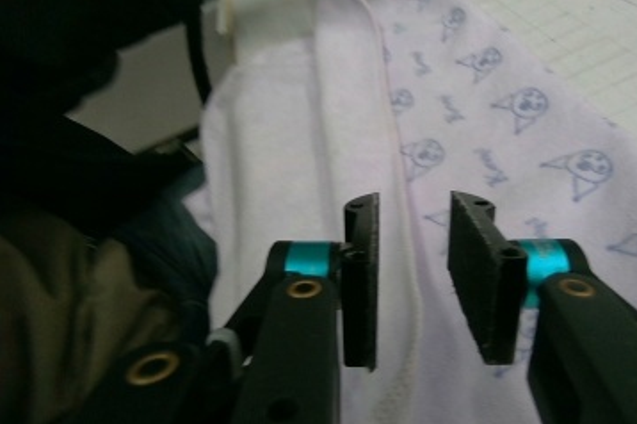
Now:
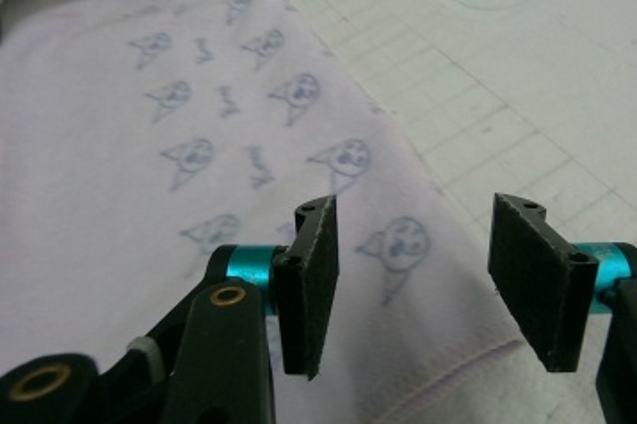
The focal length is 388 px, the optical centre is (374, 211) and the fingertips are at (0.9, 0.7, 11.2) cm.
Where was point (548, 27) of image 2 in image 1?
out of view
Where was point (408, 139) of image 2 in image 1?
out of view
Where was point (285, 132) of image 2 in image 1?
[514, 139]
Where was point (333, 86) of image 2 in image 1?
[563, 100]
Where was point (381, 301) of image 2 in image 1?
out of view
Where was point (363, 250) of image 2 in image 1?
[618, 249]
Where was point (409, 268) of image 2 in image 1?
out of view
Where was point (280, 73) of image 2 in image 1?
[502, 87]
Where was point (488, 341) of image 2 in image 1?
out of view
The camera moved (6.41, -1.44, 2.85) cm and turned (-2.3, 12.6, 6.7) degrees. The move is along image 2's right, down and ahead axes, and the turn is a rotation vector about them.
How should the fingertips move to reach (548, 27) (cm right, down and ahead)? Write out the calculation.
In image 1: out of view, so can't triangulate
Depth ≈ 19.3 cm
Right of the camera = (x - centre x) * depth / focal length = (548 - 374) * 19.3 / 388 = 8.7 cm
Down from the camera = (y - centre y) * depth / focal length = (27 - 211) * 19.3 / 388 = -9.2 cm
From the fingertips = (right, down, depth) - fingertips = (8.7, -9.2, 19.3) - (0.9, 0.7, 11.2) = (7.8, -9.9, 8.1) cm
Between the fingers? no
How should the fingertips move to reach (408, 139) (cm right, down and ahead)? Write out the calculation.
In image 1: out of view, so can't triangulate
Depth ≈ 16.9 cm
Right of the camera = (x - centre x) * depth / focal length = (408 - 374) * 16.9 / 388 = 1.5 cm
Down from the camera = (y - centre y) * depth / focal length = (139 - 211) * 16.9 / 388 = -3.1 cm
From the fingertips = (right, down, depth) - fingertips = (1.5, -3.1, 16.9) - (0.9, 0.7, 11.2) = (0.6, -3.8, 5.7) cm
Between the fingers? no
